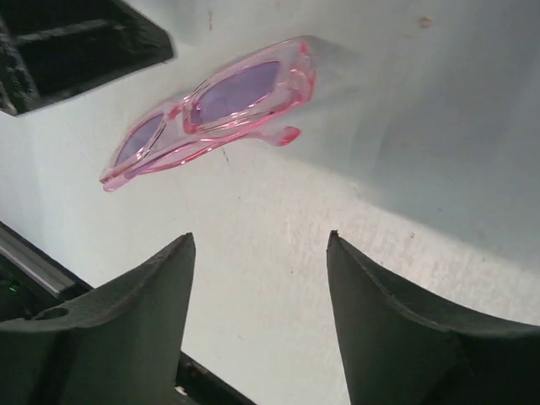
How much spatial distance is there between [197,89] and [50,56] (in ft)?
0.25

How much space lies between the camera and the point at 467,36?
0.433 feet

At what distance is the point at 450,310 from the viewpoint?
7.8cm

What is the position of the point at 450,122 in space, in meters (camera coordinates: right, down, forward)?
(0.070, -0.031, 0.143)

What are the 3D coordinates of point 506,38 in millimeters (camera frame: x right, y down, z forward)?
(82, -57, 126)

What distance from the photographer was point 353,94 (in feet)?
0.52

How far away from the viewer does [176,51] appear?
204 millimetres

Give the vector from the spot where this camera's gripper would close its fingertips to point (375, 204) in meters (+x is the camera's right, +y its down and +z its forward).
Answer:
(0.053, -0.016, 0.019)

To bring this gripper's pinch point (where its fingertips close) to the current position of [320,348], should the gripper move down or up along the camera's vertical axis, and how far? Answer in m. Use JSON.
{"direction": "down", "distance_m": 0.067}

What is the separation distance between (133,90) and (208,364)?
20.3cm

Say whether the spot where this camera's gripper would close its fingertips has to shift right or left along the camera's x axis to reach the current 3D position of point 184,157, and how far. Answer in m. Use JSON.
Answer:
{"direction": "left", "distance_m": 0.049}

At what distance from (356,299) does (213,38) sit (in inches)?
6.00

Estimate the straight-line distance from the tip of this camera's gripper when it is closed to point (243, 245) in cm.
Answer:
7.1

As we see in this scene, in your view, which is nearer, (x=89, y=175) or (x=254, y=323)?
(x=254, y=323)

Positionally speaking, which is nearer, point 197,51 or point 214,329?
point 197,51

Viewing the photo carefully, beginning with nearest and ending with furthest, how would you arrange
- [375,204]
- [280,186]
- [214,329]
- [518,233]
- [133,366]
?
[133,366]
[518,233]
[375,204]
[280,186]
[214,329]

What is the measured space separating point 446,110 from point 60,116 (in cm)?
27.6

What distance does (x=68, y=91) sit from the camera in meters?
0.14

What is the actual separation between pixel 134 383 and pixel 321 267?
0.13 metres

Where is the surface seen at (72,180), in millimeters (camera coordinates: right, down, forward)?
(-166, -19, 301)

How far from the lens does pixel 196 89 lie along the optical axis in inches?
8.04

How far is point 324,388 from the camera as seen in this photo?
0.712 feet

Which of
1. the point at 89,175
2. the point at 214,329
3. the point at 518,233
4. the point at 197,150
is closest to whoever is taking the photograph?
the point at 518,233

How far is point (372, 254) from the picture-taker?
0.578 feet

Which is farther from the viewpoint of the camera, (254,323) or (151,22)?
(254,323)

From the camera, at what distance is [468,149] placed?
0.14 m

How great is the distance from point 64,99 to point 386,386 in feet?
0.49
